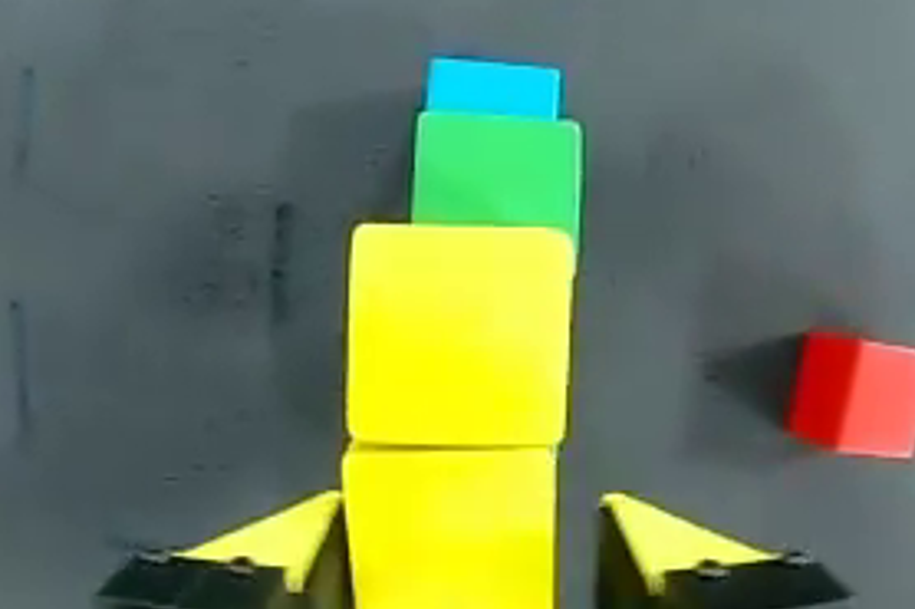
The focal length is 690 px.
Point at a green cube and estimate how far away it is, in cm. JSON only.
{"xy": [488, 169], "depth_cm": 12.4}
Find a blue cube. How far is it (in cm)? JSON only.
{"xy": [459, 80], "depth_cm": 15.4}
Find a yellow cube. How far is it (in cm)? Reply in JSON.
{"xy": [459, 311], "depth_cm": 9.5}
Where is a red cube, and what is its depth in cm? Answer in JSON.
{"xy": [860, 390], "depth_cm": 15.8}
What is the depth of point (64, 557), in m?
0.173
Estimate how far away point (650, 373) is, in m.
0.185
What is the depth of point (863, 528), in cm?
18.8
